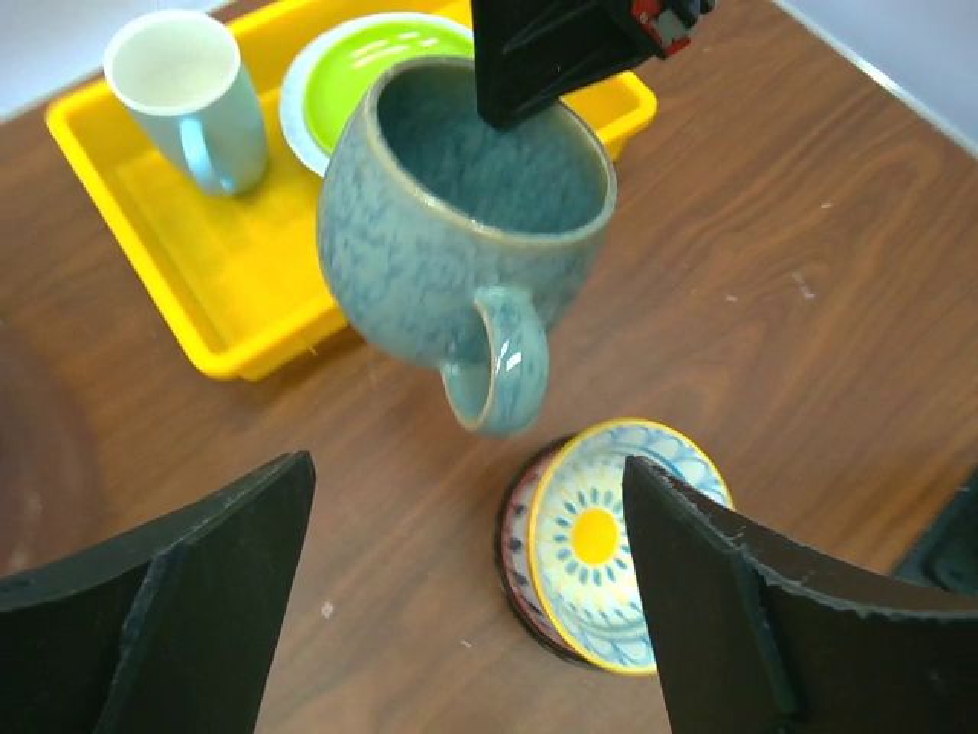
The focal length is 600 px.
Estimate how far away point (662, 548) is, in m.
0.117
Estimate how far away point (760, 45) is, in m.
0.552
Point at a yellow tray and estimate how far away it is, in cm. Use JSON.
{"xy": [225, 266], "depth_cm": 44.0}
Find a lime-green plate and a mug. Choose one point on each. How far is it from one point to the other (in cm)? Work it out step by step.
Lime-green plate: pixel (385, 38), depth ≈ 47.1 cm
Mug: pixel (460, 228), depth ≈ 17.4 cm
Difference in the image plane ≈ 23.7 cm
Depth difference = 47.1 - 17.4 = 29.7 cm
Total distance = √(difference in the image plane² + depth difference²) = √(23.7² + 29.7²) = 38.0 cm
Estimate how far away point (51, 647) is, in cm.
6.2
